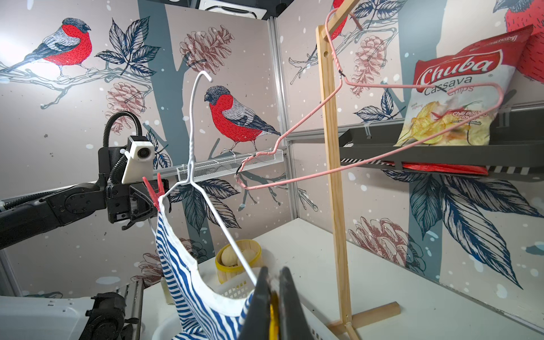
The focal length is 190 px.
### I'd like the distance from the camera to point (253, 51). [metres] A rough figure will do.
Somewhere near 0.89 metres.

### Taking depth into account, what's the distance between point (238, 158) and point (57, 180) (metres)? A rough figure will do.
It comes to 0.59 metres.

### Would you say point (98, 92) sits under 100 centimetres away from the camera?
yes

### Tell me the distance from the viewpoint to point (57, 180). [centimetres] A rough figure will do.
Point (57, 180) sits about 60 centimetres away.

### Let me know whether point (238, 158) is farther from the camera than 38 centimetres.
yes

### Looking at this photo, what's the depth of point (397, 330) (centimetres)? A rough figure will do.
It's 43 centimetres away.

